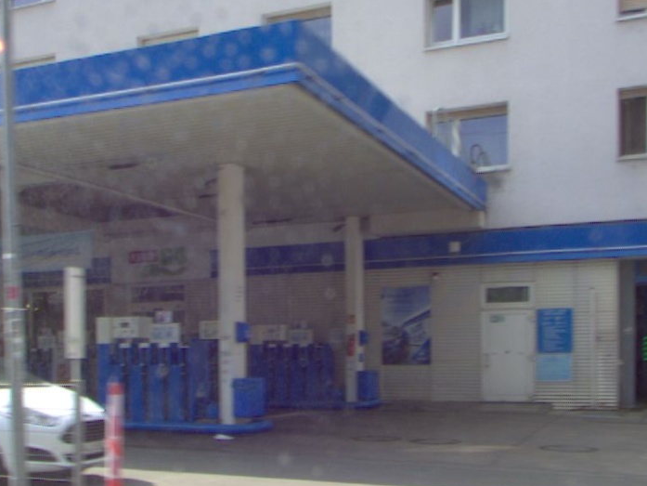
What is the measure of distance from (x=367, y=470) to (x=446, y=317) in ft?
34.8

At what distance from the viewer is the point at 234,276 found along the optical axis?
15134 millimetres

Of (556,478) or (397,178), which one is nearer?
(556,478)

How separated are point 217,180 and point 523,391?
856cm

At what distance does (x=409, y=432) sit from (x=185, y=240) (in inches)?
391

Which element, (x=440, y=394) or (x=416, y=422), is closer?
(x=416, y=422)

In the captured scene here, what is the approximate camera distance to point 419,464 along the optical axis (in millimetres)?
11725

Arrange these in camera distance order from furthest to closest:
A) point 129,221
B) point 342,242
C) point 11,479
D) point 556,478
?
point 129,221 > point 342,242 > point 556,478 > point 11,479

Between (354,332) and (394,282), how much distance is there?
5.21 feet

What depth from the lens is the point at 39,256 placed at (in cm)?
1658

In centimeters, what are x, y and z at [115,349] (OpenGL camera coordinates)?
(-368, -180, -1586)

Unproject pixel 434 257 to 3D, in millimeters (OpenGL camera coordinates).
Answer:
(2520, -359, -21271)

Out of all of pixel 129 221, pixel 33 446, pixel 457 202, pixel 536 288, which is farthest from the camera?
pixel 129 221

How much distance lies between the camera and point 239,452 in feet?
42.2

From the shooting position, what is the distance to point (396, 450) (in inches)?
521

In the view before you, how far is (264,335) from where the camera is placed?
21768mm

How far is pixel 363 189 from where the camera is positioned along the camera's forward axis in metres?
17.8

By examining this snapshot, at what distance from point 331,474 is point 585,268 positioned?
1152 centimetres

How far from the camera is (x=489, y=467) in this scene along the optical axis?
11.5 meters

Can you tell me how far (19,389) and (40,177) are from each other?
9843 mm

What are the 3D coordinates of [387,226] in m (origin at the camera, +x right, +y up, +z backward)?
(1.43, 0.34, -21.07)

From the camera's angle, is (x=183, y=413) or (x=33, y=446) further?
(x=183, y=413)

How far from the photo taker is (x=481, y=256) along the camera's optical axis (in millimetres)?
20875
